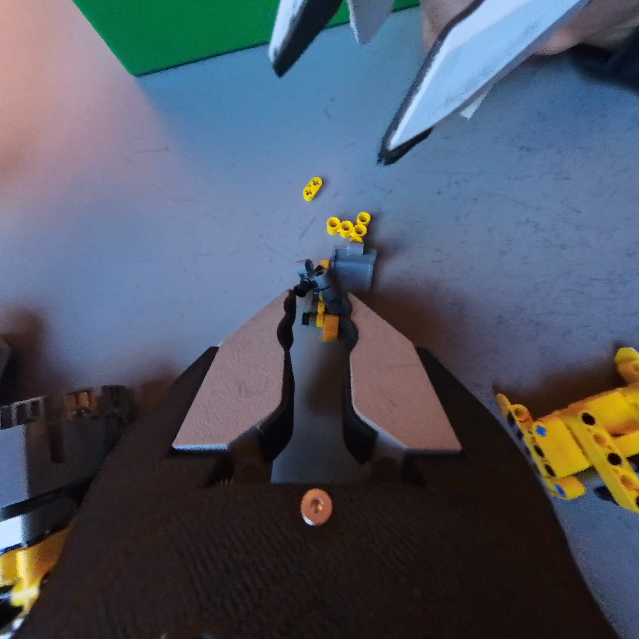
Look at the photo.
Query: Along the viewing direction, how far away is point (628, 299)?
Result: About 15.0 cm.
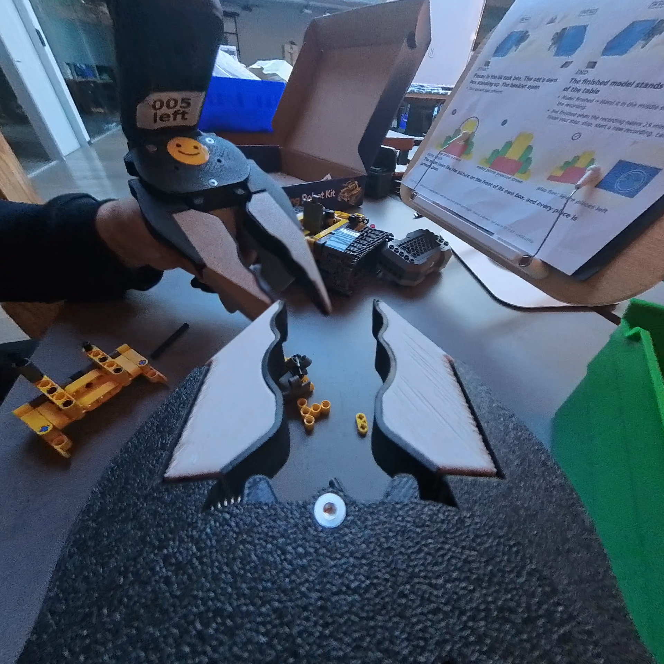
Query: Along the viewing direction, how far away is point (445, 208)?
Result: About 35.7 cm.
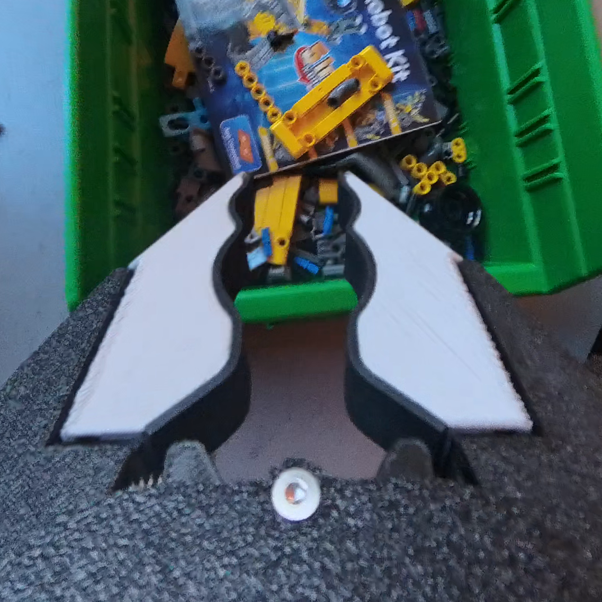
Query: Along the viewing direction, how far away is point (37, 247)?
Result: About 24.8 cm.
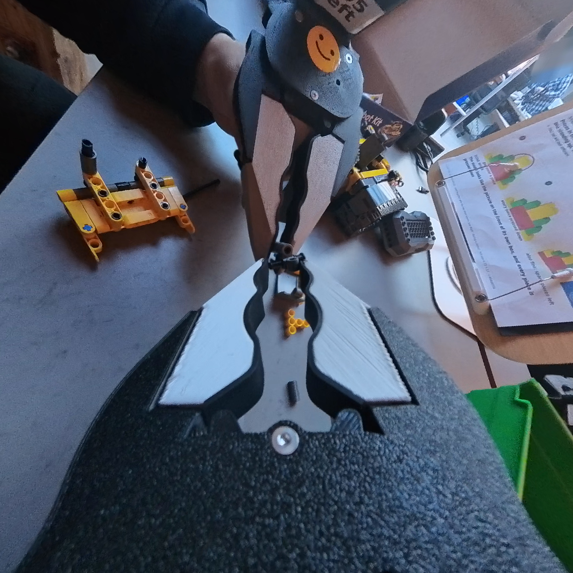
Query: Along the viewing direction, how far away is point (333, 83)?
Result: About 15.8 cm.
